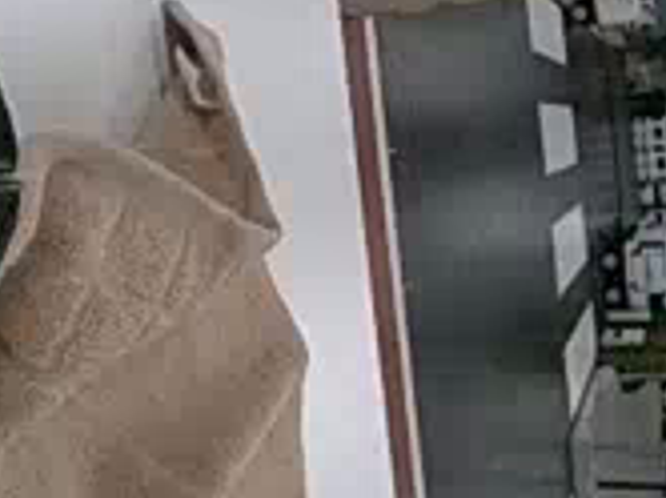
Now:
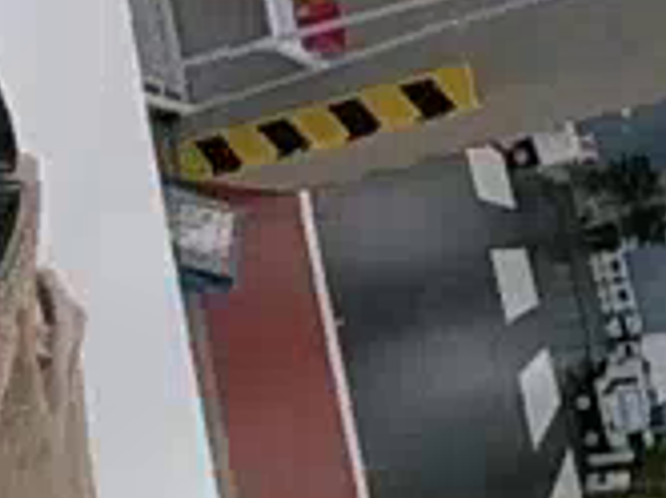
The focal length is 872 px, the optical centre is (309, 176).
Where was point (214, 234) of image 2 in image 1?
hidden
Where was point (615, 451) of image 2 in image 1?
[634, 310]
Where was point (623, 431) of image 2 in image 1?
[645, 292]
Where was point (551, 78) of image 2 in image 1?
out of view
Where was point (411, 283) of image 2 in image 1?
[460, 124]
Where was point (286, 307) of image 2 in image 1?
hidden
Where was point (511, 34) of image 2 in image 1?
out of view
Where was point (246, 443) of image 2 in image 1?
hidden
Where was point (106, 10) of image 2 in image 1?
out of view
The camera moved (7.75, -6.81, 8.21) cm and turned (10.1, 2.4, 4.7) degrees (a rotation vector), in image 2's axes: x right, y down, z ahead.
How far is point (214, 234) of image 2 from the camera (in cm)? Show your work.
Match in image 1: hidden, so can't triangulate
Depth ≈ 212.0 cm
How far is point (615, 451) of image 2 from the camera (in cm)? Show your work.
Match in image 1: (634, 310)
Lens distortion: small
Without the rotation = (634, 310) rotated by (-10.1, -2.4, -4.7) degrees = (622, 443)
Parallax in y = 443 - 451 = -8 px, too small to triangulate
Depth ≈ 871.6 cm
